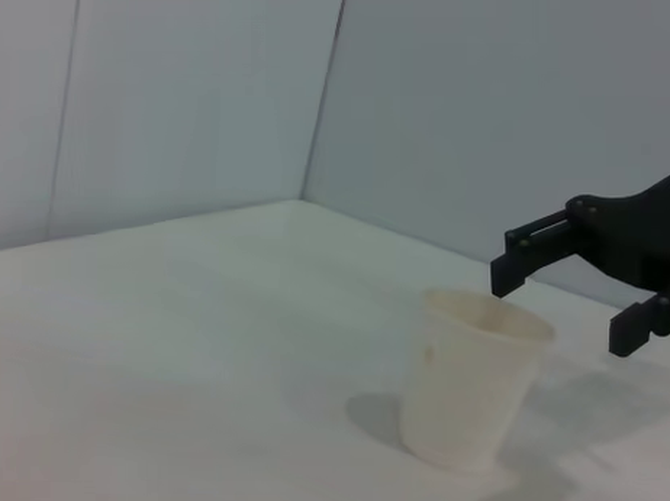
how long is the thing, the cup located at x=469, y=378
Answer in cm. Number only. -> 9.6
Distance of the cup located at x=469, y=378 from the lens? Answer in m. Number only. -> 0.437
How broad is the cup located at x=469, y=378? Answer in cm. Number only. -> 5.7
